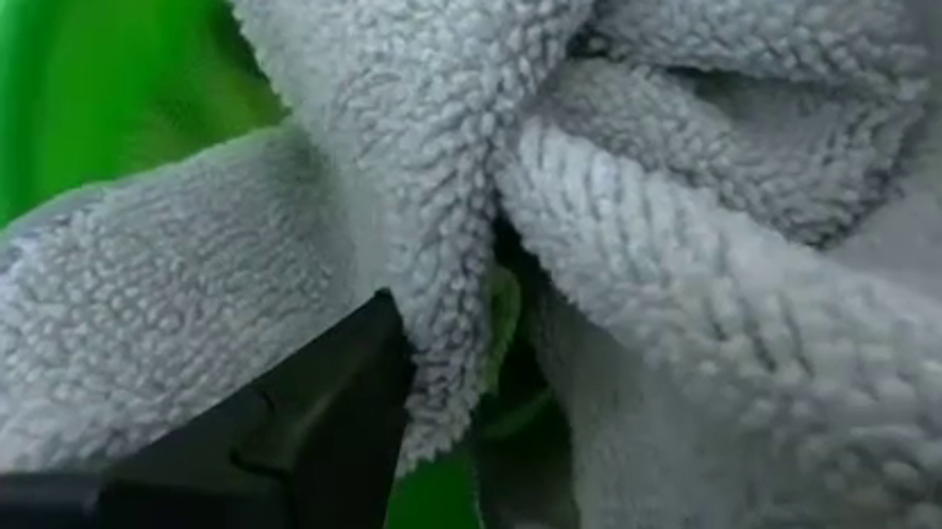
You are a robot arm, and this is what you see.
For the fingers to line up with the green bowl at pixel (51, 69), the hand should shift 0.081 m to the left.
The forward offset of the green bowl at pixel (51, 69) from the gripper's fingertips along the approach axis is 0.021 m.
In the plane normal to the approach direction, the tool must move to align with the grey cloth at pixel (707, 162) by 0.019 m to the right and 0.026 m up.
